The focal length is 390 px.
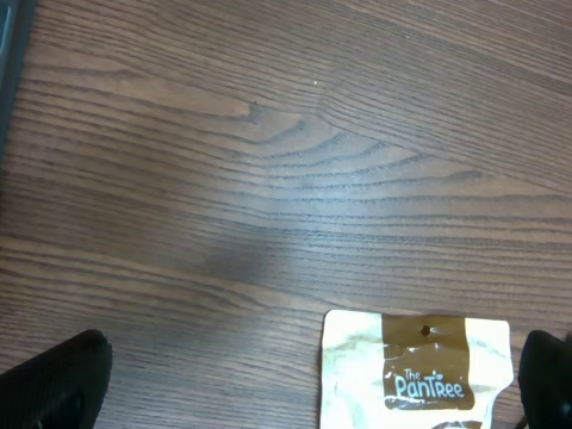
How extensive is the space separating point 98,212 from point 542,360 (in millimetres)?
253

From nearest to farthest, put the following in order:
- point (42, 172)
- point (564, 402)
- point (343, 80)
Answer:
point (564, 402)
point (42, 172)
point (343, 80)

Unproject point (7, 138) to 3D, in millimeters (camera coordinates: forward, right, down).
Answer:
(249, -172, -47)

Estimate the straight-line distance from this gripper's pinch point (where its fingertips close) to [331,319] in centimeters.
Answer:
19.1

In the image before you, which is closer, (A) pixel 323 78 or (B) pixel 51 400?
(B) pixel 51 400

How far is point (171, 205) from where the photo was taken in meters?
0.264

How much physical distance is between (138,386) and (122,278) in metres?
0.074

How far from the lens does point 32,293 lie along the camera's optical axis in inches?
9.91

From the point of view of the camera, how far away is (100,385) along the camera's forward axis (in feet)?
0.311

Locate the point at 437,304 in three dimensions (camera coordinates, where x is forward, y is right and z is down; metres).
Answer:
(0.294, 0.118, 0.070)

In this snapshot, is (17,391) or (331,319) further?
(331,319)

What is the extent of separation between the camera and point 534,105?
0.304 meters

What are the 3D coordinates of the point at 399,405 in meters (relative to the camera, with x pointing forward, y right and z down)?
(0.264, 0.080, 0.134)

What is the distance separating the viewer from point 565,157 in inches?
12.18

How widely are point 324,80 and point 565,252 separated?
24.6 centimetres

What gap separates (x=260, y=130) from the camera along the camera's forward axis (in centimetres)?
27.2

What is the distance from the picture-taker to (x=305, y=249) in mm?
278

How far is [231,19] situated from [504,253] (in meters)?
0.273

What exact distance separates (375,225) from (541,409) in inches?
8.32

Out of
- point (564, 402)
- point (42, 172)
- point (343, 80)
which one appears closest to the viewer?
point (564, 402)

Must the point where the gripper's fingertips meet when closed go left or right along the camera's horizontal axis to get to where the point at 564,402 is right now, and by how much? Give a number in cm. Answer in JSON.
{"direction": "right", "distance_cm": 4.8}

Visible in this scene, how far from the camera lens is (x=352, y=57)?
0.281 metres

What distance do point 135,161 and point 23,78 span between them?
83 millimetres

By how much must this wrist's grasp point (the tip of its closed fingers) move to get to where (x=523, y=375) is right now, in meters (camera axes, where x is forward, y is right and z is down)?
(-0.012, 0.048, 0.002)

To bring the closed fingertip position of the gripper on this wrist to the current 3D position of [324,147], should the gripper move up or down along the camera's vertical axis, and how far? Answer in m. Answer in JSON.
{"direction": "up", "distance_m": 0.083}

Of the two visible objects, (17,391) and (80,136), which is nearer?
(17,391)

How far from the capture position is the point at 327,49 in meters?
0.278
